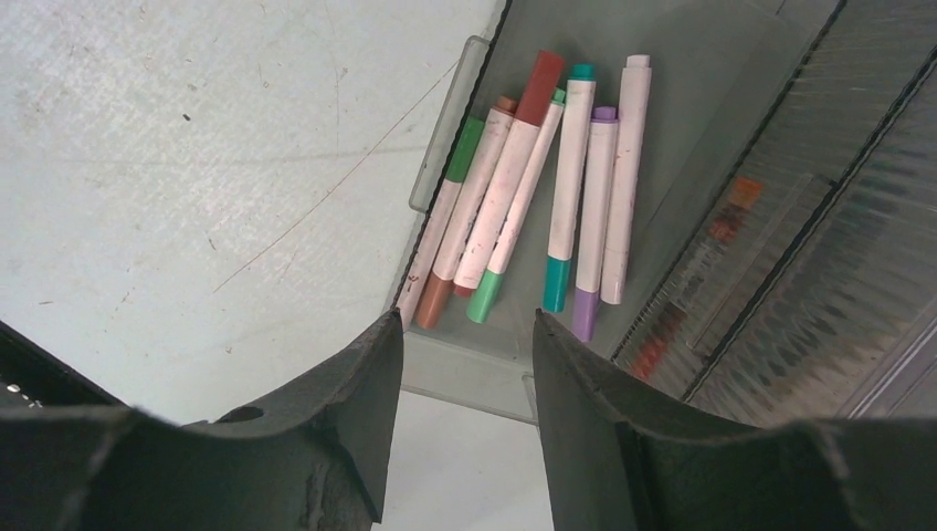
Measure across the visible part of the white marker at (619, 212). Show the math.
True span: about 12.1 cm
Edge pixels: (609, 303), (639, 55)
Span in the image = sqrt((639 - 609)^2 + (303 - 55)^2) = 250 px
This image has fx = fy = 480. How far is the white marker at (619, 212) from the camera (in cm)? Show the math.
Distance from the camera = focal length * true span / span in the image = 480 * 12.1 / 250 = 23.2 cm
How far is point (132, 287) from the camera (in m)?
0.249
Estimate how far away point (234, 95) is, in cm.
21.9
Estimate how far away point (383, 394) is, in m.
0.111
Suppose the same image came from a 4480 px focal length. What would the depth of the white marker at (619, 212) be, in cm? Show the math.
Distance from the camera = focal length * true span / span in the image = 4480 * 12.1 / 250 = 216.8 cm
